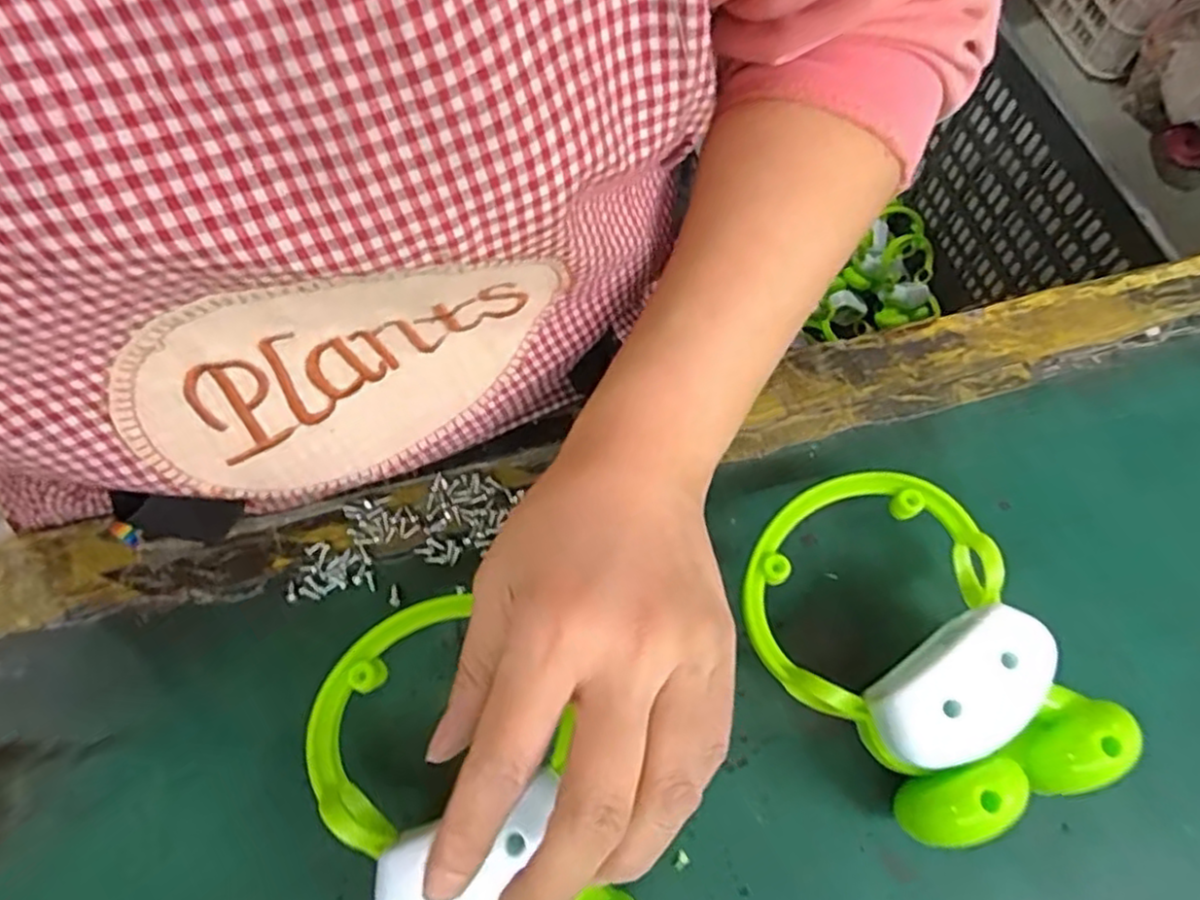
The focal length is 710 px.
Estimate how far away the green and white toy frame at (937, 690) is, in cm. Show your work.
Edge pixels: (819, 482), (1080, 795)
Real size ≈ 15.3 cm
Size in pixels = √((1080 - 819)² + (795 - 482)²) = 408 px
Distance = focal length · real size / size in pixels = 710 · 15.3 / 408 = 26.6 cm
